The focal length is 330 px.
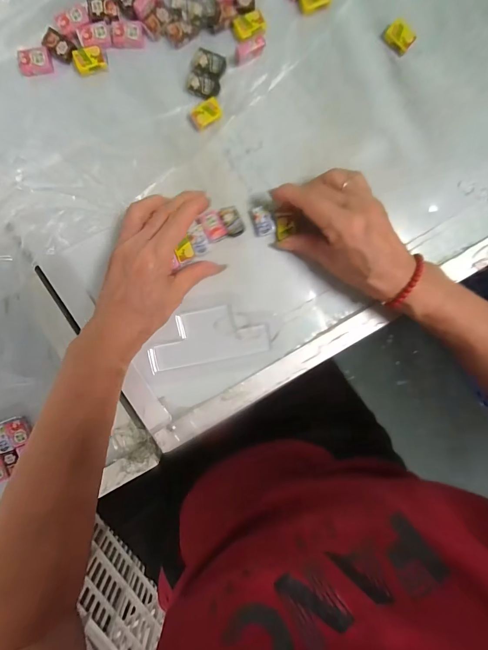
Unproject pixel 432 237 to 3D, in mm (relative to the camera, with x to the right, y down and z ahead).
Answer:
(185, -86, 328)

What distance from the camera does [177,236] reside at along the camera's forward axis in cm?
26.5

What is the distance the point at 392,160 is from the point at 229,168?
0.15 meters

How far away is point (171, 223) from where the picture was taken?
26.2 centimetres

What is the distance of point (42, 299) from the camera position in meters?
0.32

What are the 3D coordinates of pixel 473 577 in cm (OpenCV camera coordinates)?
(11.6, 12.8, 16.9)

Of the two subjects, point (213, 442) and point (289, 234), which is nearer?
point (289, 234)

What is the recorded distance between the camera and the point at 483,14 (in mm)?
309

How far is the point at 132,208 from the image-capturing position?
278 mm

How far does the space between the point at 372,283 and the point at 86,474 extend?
0.871 feet

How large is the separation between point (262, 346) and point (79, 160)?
9.46 inches

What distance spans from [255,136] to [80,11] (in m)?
0.18

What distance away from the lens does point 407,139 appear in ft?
1.03

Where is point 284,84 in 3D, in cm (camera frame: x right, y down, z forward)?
(3.7, -22.2, 30.7)

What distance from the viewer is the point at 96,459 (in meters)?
0.26

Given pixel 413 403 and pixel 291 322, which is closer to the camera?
pixel 291 322

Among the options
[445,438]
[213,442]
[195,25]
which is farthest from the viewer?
[445,438]

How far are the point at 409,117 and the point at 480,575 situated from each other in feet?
1.17

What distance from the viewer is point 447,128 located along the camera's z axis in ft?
1.04

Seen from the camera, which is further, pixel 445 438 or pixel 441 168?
pixel 445 438

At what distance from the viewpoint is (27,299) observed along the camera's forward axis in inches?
12.35

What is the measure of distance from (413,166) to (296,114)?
0.12 meters

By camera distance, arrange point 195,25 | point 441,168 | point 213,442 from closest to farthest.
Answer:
point 195,25 → point 441,168 → point 213,442
